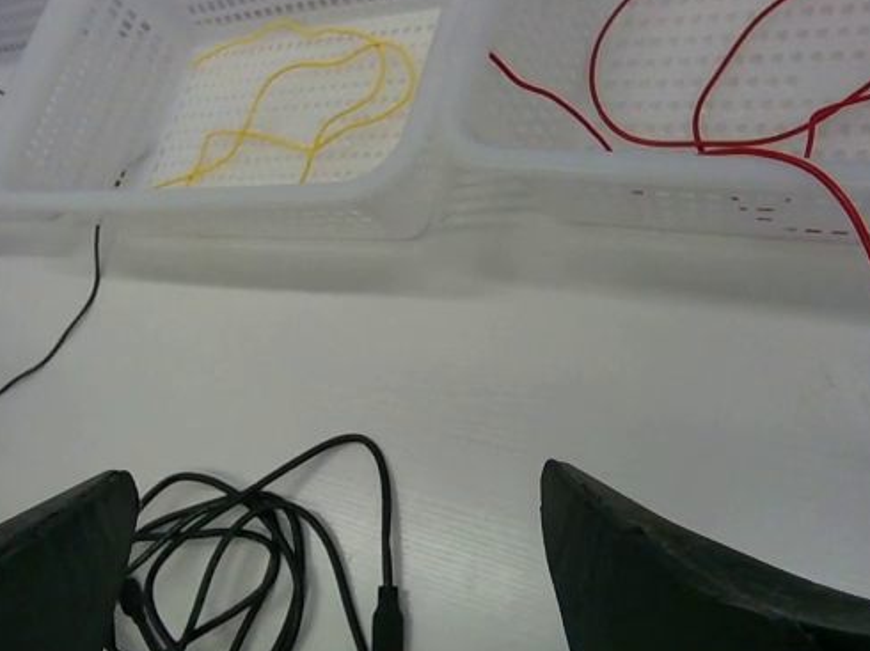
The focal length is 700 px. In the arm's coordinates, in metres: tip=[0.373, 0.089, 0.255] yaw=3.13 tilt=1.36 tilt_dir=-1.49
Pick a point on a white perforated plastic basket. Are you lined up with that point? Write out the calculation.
White perforated plastic basket: at (524, 155)
Spot straight below the gripper: (547, 625)
Error right in the picture ≈ 0.037 m, ignoring height (the point only appears left of the landing spot because of the viewpoint)
Error up in the picture ≈ 0.176 m
Picture right, in the arm's axes = (cos(yaw), sin(yaw)) = (cos(3.13), sin(3.13)) = (-1.000, 0.012)
Picture up, in the arm's axes = (-sin(yaw), cos(yaw)) = (-0.012, -1.000)
Move = error right · picture right + error up · picture up = 0.037 · (-1.000, 0.012) + 0.176 · (-0.012, -1.000) = (-0.039, -0.176) m
New position = tip + move = (0.373, 0.089) + (-0.039, -0.176) = (0.334, -0.087) m
Distance to move = √((-0.039)² + (-0.176)²) = 0.180 m
Lined up (within 0.02 m)? 0.180 ≥ 0.02, so no
